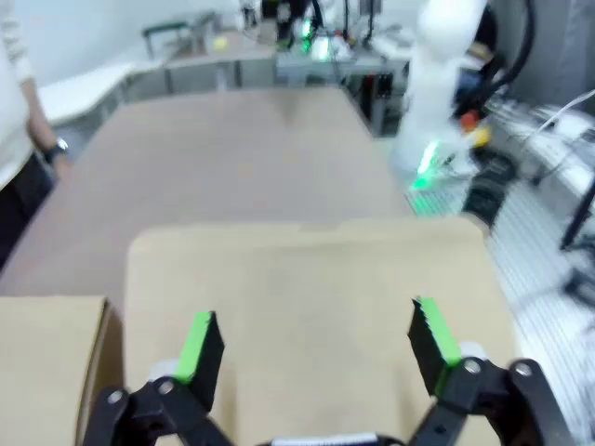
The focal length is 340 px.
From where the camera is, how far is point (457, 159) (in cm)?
72.9

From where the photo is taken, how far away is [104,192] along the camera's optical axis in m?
0.479

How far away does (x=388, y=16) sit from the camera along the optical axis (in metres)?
2.604

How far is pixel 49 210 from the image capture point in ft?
1.472

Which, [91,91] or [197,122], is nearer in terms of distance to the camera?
[197,122]

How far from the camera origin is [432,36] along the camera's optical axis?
1.737 feet

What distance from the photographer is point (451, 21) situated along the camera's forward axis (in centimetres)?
48.4

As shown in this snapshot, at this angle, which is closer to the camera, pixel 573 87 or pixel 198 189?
pixel 198 189

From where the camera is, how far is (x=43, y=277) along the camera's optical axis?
1.133ft

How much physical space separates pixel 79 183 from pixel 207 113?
31.5 cm

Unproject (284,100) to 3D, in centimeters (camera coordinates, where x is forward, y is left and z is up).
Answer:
(74.4, 2.9, 29.5)

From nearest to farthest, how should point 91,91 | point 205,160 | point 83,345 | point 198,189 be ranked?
1. point 83,345
2. point 198,189
3. point 205,160
4. point 91,91

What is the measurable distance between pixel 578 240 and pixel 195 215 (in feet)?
2.102

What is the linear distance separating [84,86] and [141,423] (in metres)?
1.378

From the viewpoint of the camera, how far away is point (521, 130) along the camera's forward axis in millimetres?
749

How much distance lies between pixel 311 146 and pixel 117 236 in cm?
35.3

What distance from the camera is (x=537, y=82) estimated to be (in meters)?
1.961

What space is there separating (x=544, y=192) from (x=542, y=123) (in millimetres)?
269

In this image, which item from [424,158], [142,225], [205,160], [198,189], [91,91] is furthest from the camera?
[91,91]

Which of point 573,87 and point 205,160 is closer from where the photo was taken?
point 205,160

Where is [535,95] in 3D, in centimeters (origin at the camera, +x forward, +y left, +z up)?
(201.1, -184.2, 103.0)

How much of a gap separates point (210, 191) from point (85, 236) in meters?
0.195

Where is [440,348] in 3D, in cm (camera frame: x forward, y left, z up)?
(10.3, -4.9, -4.1)
